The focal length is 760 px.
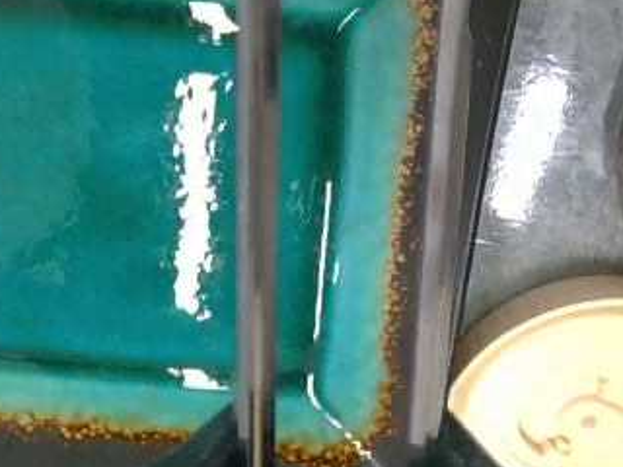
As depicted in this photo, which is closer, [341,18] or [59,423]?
[341,18]

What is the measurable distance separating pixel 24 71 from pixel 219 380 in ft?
0.371

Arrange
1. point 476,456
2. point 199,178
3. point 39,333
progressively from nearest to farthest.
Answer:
point 476,456
point 199,178
point 39,333

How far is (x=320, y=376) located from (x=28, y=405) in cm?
10.1

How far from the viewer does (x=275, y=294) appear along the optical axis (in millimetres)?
250

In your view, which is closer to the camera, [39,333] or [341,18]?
[341,18]

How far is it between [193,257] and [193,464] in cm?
14.6

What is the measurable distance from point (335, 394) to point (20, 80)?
0.447 feet

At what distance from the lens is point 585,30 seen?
0.736 ft

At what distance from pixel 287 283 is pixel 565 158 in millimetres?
97

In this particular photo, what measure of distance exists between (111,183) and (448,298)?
0.109 metres

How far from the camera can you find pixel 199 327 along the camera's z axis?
0.256 metres

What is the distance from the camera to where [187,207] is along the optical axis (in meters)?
0.240

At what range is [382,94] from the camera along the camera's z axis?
0.220 metres

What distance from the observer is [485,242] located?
0.250 m

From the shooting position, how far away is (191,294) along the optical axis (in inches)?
9.91

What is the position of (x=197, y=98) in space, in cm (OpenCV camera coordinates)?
(-3.2, -3.8, 22.7)

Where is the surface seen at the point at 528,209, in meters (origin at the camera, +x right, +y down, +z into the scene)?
(0.071, -0.008, 0.245)

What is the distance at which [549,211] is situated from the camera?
0.245m

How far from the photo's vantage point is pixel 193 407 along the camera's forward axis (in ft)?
0.865

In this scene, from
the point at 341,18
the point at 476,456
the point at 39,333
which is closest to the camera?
the point at 476,456

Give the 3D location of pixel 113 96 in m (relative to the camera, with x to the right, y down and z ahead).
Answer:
(-0.056, -0.038, 0.228)
